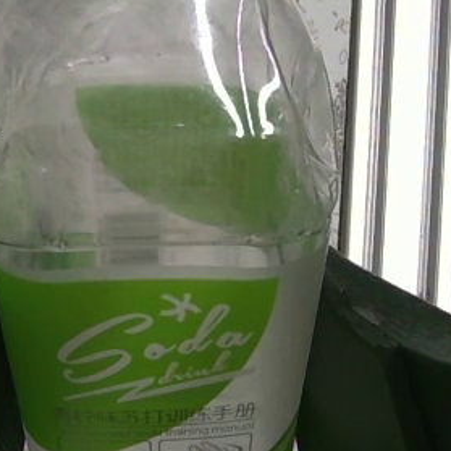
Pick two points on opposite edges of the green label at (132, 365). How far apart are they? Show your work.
True size ≈ 3.7 cm
Edges: (10, 360), (249, 370)
Size in the image = √((249 - 10)² + (370 - 360)²) = 239 px
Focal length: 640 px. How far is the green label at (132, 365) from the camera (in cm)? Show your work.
Distance from the camera = focal length × true size / size in the image = 640 × 3.7 / 239 = 9.9 cm
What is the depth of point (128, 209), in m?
0.082
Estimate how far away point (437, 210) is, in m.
0.345
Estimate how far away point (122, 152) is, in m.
0.081
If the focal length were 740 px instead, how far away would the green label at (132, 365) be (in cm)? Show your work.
Distance from the camera = focal length × true size / size in the image = 740 × 3.7 / 239 = 11.5 cm
